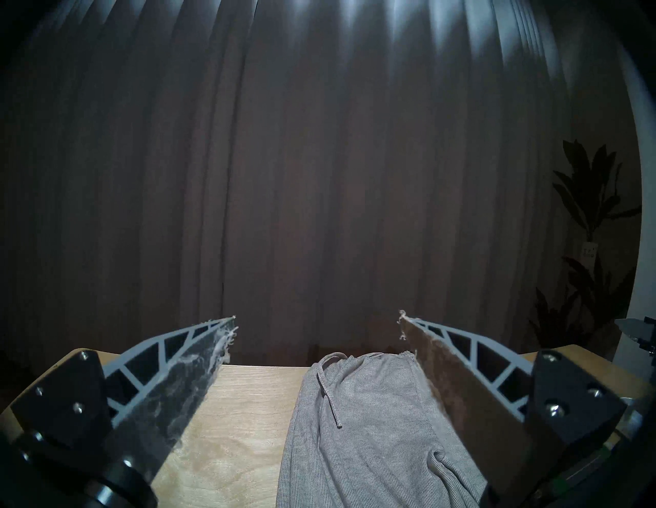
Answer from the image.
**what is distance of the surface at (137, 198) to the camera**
90.2 cm

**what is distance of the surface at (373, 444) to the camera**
26.7 cm

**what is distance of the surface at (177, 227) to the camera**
94.5 cm

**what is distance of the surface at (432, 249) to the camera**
111.9 cm

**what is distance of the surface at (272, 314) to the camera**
107.0 cm

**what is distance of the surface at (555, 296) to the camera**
124.3 cm

